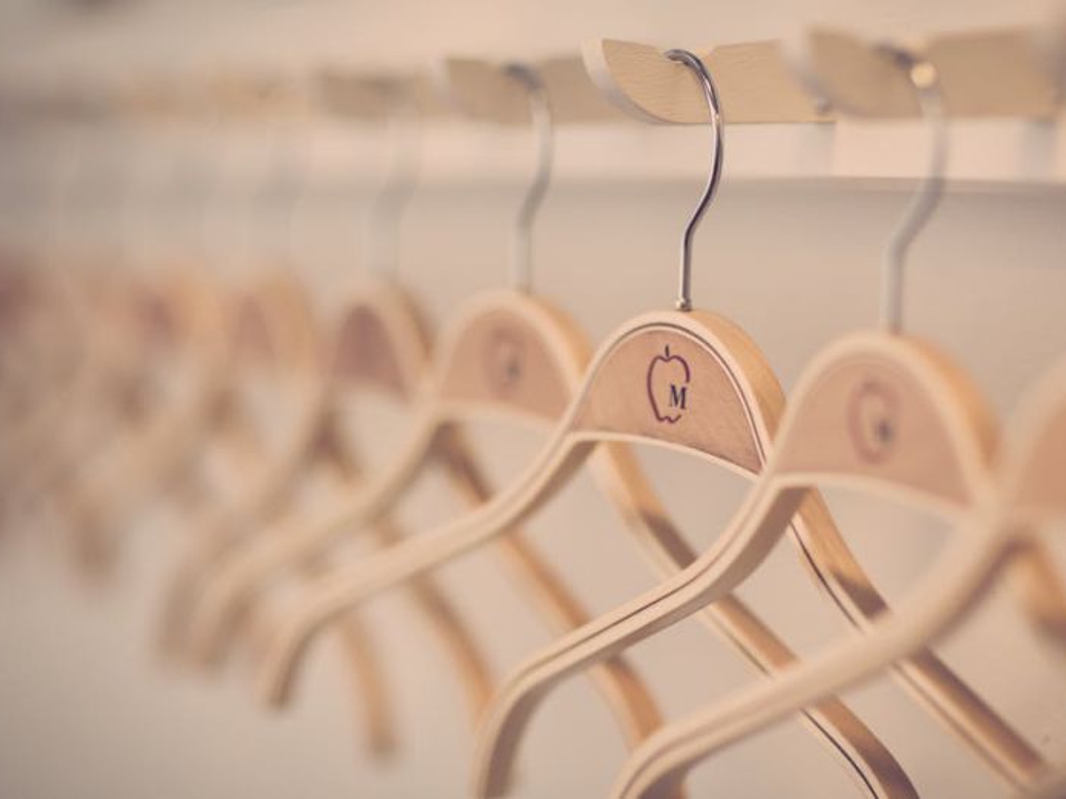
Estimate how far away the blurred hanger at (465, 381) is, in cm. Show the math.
Edges: (518, 63), (374, 752)
Actual span ~ 39.6 cm
Span in the image = sqrt((518 - 374)**2 + (752 - 63)**2) = 704 px
Focal length ~ 1210 px
Distance from the camera = focal length * actual span / span in the image = 1210 * 39.6 / 704 = 68.1 cm
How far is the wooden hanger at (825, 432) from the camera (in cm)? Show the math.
Edges: (943, 126), (943, 720)
Actual span ~ 24.0 cm
Span in the image = 720 - 126 = 594 px
Distance from the camera = focal length * actual span / span in the image = 1210 * 24.0 / 594 = 48.9 cm
